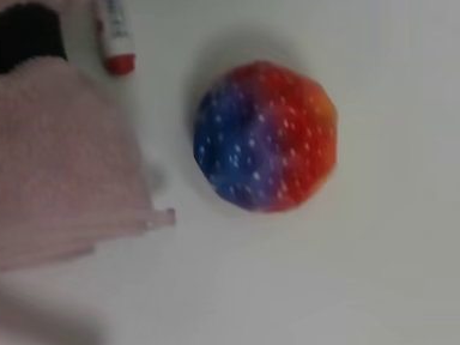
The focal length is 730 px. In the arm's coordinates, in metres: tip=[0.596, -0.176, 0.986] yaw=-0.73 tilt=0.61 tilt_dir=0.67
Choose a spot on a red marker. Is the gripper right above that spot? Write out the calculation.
Red marker: pixel (113, 28)
Where the gripper would land: (125, 267)
Gap right in the picture ≈ -0.009 m
Gap up in the picture ≈ 0.111 m
Picture right, in the arm's axes = (cos(yaw), sin(yaw)) = (cos(-0.73), sin(-0.73)) = (0.745, -0.667)
Picture up, in the arm's axes = (-sin(yaw), cos(yaw)) = (0.667, 0.745)
Move = gap right · picture right + gap up · picture up = -0.009 · (0.745, -0.667) + 0.111 · (0.667, 0.745) = (0.067, 0.089) m
Goal = tip + move = (0.596, -0.176) + (0.067, 0.089) = (0.663, -0.087) m
Length of the move = √(0.067² + 0.089²) = 0.111 m
Lined up (within 0.02 m)? 0.111 ≥ 0.02, so no
